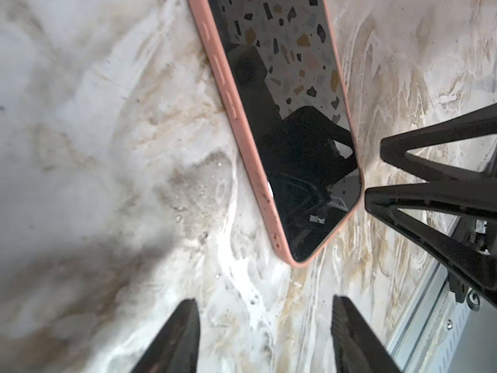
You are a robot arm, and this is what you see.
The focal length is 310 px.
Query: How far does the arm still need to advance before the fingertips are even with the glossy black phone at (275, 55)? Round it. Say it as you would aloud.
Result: eight centimetres
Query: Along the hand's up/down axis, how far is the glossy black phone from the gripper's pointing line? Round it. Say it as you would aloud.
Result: up: six centimetres
